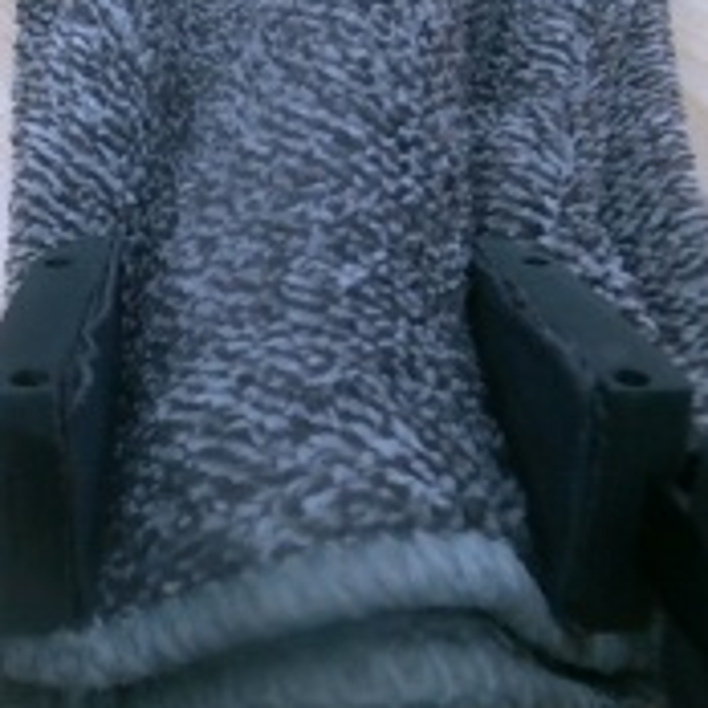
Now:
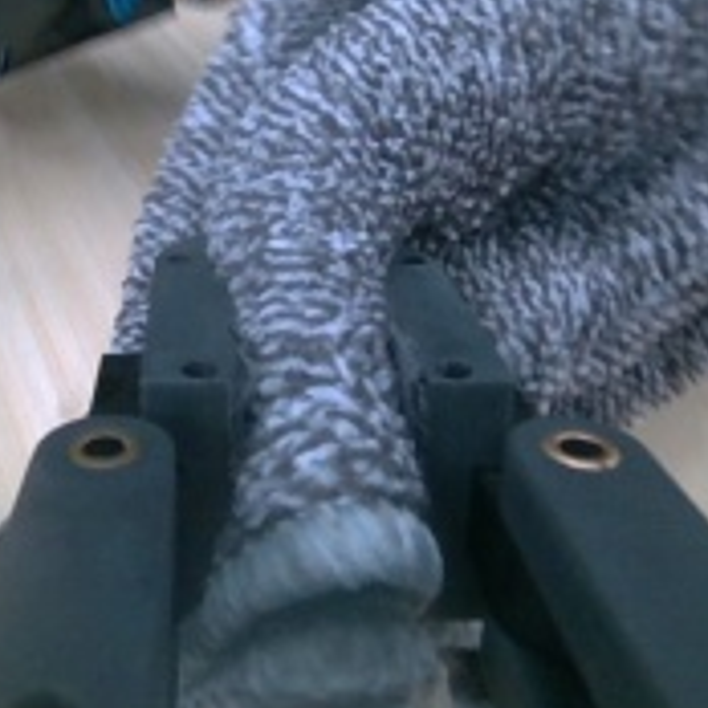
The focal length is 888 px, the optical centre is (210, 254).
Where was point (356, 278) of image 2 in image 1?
moved
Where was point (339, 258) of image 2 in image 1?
moved
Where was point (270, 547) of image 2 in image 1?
moved
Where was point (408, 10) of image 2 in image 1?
moved
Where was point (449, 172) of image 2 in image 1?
moved
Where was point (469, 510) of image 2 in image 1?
on the gripper
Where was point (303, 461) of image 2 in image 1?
moved
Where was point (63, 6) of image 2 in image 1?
moved
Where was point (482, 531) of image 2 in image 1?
on the gripper
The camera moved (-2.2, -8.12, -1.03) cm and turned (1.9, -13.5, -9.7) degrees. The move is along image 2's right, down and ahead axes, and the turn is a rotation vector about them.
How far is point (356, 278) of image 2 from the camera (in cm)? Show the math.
Same point in image 1: it moved, so can't triangulate
Depth by eye: about 9.1 cm
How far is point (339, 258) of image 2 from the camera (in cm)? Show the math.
Same point in image 1: it moved, so can't triangulate
Depth by eye: about 9.1 cm
